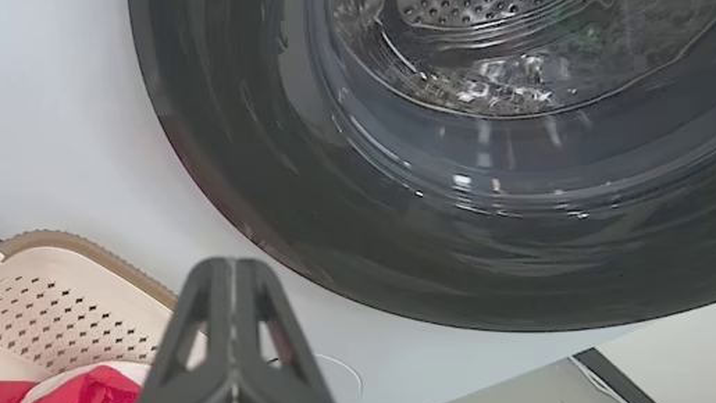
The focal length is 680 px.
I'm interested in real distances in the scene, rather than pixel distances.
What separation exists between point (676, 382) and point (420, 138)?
4.801 feet

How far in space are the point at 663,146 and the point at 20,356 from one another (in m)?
0.51

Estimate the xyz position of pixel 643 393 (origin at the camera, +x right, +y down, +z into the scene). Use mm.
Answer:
(664, 458, 1718)

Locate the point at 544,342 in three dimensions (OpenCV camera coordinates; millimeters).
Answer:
(160, 125, 629)

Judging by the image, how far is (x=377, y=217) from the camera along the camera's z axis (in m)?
0.49

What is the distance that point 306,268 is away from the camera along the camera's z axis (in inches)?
19.89

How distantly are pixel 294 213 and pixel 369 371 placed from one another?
0.25 metres

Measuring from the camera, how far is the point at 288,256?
49.5 cm

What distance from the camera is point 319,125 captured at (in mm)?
454

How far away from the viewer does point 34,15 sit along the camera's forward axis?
0.41 m

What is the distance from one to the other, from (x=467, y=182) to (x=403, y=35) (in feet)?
0.39

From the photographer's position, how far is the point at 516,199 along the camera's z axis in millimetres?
515

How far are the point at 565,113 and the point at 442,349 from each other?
248mm

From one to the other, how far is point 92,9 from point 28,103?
0.10 metres

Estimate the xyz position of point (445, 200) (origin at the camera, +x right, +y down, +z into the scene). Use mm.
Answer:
(59, 0, 503)

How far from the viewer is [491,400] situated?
1.17 m

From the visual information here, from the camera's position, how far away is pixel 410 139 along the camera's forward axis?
484mm

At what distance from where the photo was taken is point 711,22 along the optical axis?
45.4 cm
